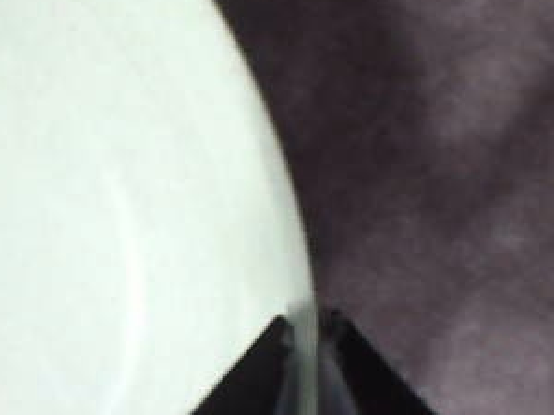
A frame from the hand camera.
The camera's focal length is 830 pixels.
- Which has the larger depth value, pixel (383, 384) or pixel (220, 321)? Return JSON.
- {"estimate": "pixel (220, 321)"}
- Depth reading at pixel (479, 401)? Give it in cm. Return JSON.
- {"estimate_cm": 14}
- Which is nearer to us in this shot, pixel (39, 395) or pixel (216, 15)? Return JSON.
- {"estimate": "pixel (216, 15)"}
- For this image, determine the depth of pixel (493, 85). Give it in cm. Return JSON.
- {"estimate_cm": 13}
